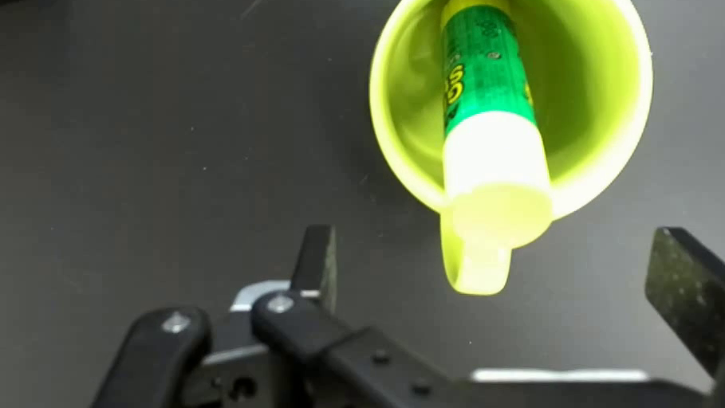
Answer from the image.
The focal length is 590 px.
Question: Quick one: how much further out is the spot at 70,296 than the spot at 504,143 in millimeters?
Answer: about 128 mm

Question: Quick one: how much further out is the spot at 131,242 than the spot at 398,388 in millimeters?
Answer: about 202 mm

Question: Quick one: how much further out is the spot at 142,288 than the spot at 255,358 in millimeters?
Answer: about 180 mm

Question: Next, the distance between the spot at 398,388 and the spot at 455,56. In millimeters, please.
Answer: about 147 mm

